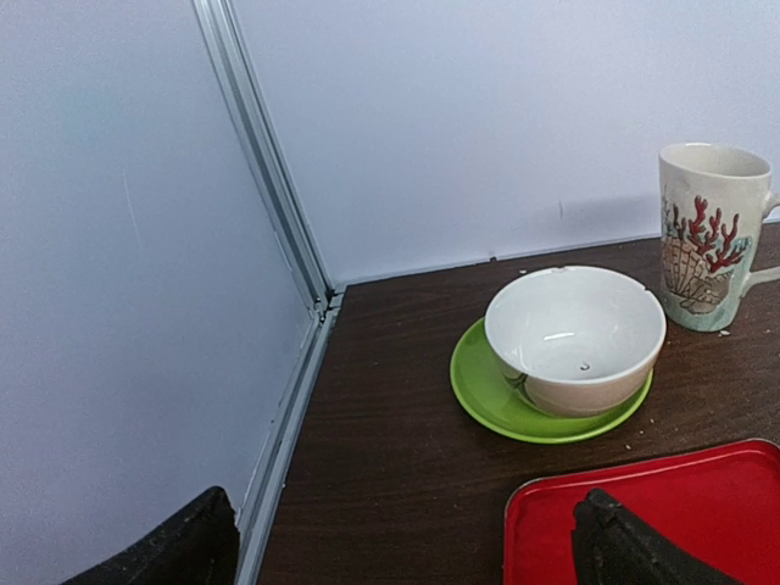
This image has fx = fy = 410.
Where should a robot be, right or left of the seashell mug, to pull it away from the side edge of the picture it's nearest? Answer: left
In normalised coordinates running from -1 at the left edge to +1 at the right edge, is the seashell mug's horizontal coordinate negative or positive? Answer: positive
